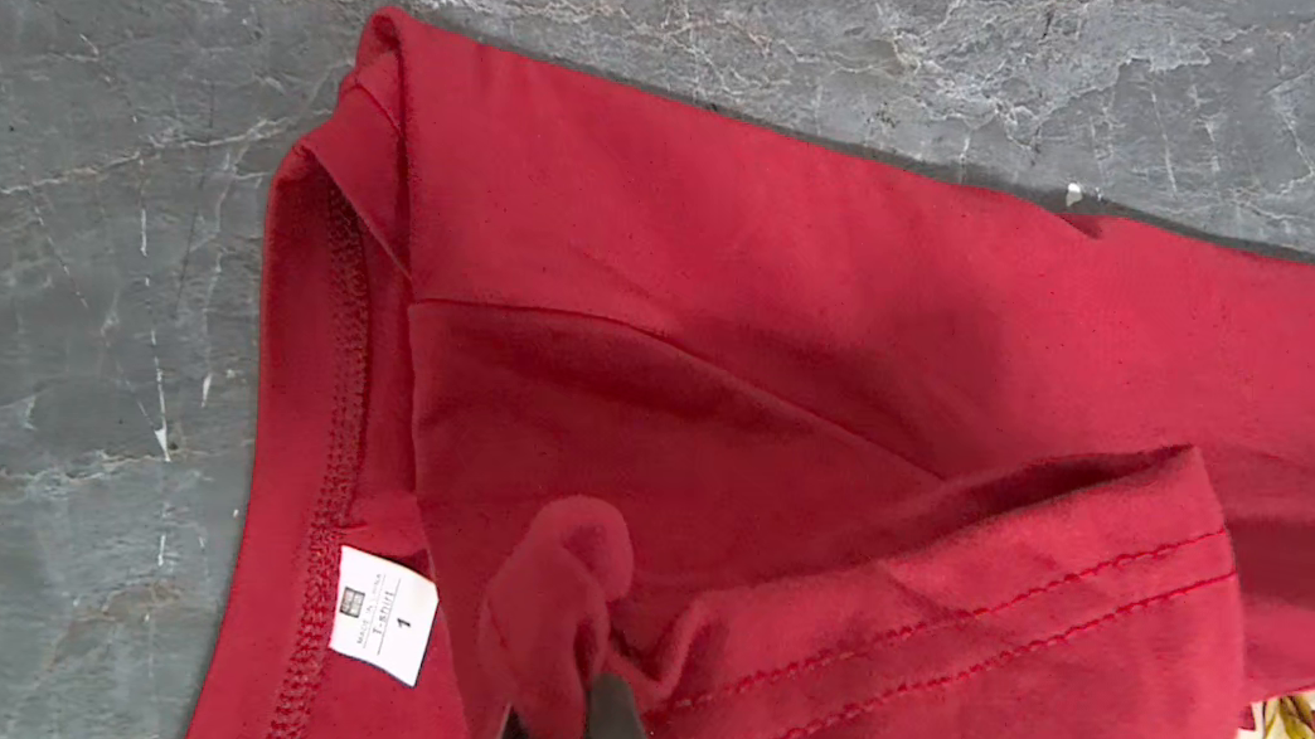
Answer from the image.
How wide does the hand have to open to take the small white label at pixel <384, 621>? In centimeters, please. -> Approximately 1.9 cm.
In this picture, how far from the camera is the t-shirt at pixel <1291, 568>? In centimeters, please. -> About 21.3 cm from the camera.
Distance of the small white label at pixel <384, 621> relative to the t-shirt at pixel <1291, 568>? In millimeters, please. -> It comes to 223 mm.
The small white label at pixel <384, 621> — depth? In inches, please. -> About 6.7 in.
